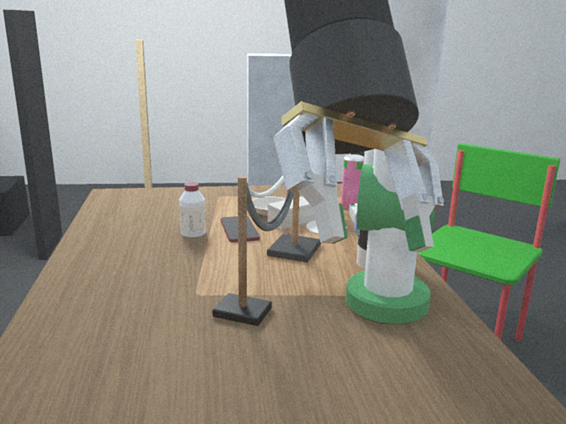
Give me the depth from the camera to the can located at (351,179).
52.2 inches
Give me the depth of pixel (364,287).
34.9 inches
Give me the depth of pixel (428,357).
30.0 inches
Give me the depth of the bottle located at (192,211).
45.2 inches
